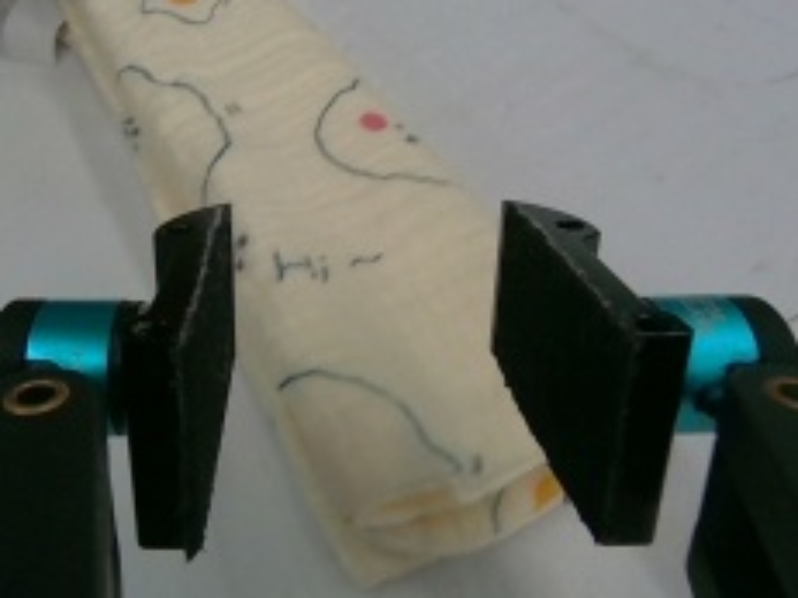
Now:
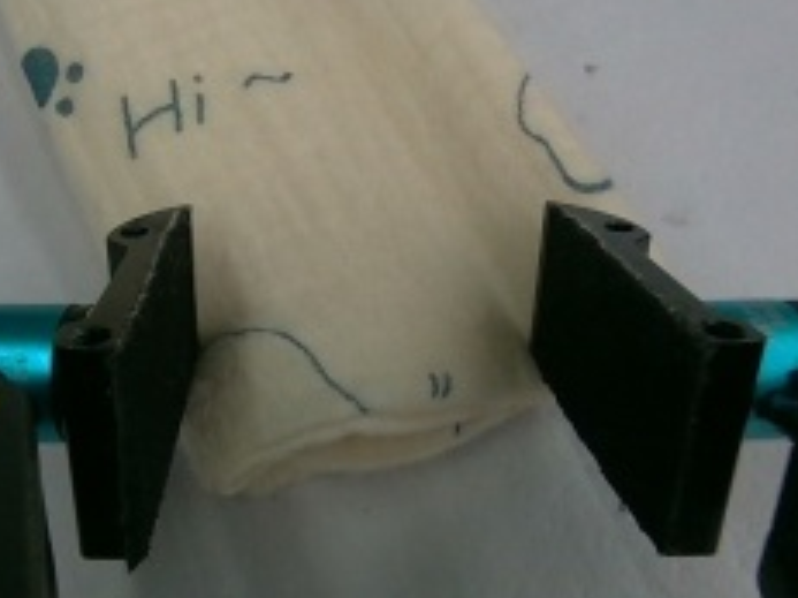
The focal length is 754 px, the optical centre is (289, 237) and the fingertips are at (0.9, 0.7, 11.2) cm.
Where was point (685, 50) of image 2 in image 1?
[661, 245]
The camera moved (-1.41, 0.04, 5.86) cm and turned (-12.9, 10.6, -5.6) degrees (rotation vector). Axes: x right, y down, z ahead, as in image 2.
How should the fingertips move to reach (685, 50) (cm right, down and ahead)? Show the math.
Same point in image 1: (661, 245)
Lens distortion: small
With the camera's turn undone = (661, 245) rotated by (12.9, -10.6, 5.6) degrees = (511, 106)
Shift in x = 511 - 685 = -174 px
Pixels from centre = 511 - 289 = 222 px
Depth = (focal length · move right - pixels from centre · move ahead) / shift = (754 · (-1.41) - 222 · 5.86) / (-174) = (-1063.14 - 1300.92) / (-174) = -2364.06 / (-174) = 13.6 cm
Right of the camera = (x - centre x) · depth / focal length = (685 - 289) · 13.6 / 754 = 7.1 cm
Down from the camera = (y - centre y) · depth / focal length = (50 - 237) · 13.6 / 754 = -3.4 cm
Offset = (right, down, depth) - fingertips = (7.1, -3.4, 13.6) - (0.9, 0.7, 11.2) = (6.2, -4.1, 2.4) cm
Would the fingertips close on that exact spot? no
